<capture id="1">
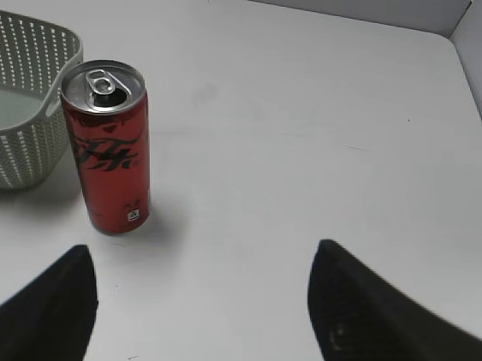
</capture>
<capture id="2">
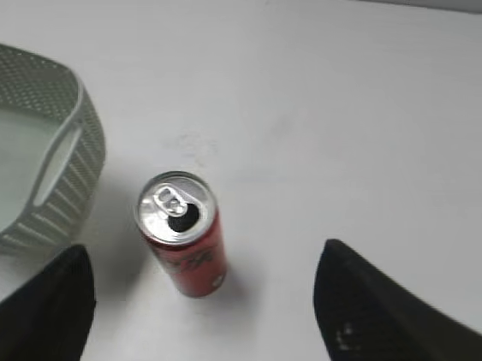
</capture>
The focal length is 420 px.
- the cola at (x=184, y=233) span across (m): 0.050
